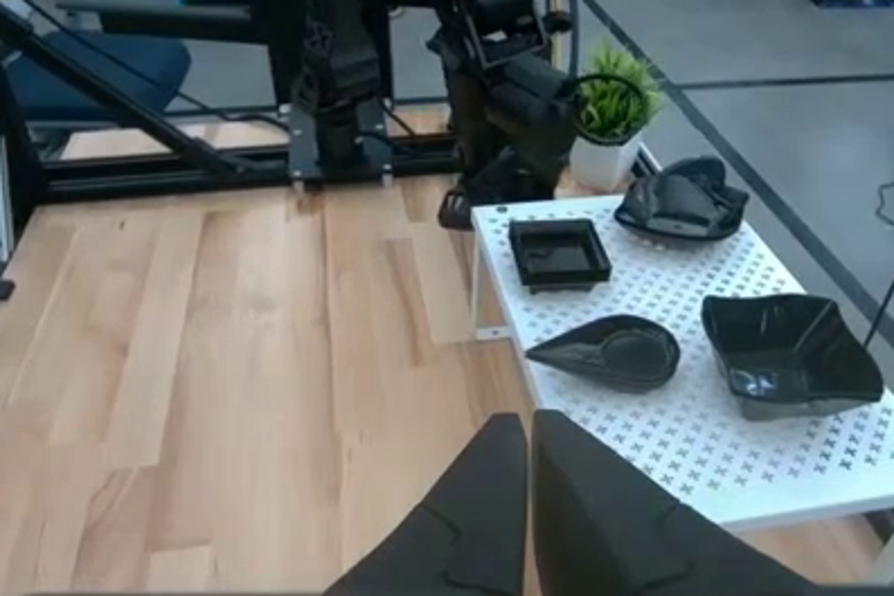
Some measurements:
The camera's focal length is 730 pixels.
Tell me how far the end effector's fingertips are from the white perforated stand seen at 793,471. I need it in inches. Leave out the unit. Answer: 13.8
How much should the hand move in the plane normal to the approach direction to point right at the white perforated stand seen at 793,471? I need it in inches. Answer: 6.9 right, 6.6 down
